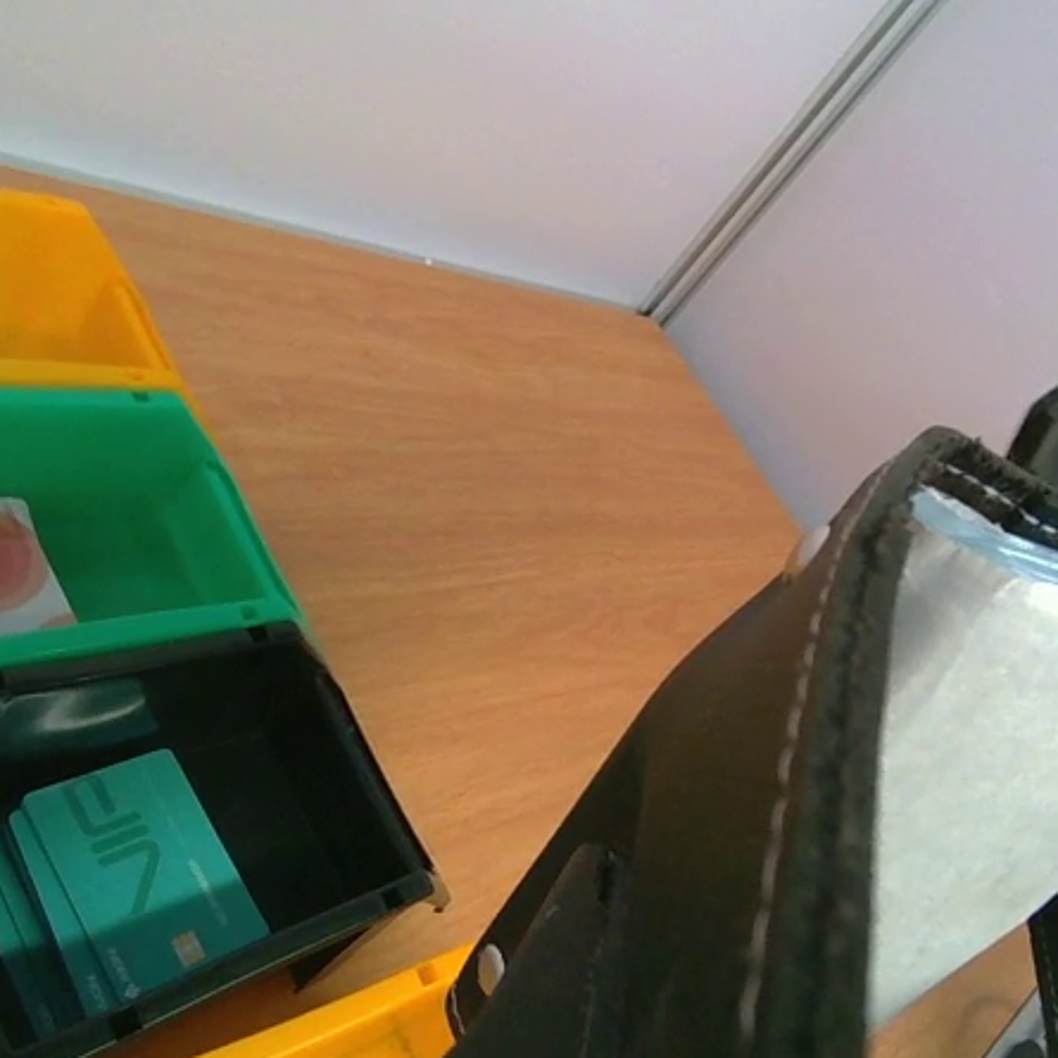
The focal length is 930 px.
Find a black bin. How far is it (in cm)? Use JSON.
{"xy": [250, 712], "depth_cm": 39.3}
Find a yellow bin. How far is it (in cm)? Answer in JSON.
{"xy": [48, 307], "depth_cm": 45.9}
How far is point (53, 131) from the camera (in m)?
0.57
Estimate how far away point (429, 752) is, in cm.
46.6
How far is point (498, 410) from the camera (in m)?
0.70
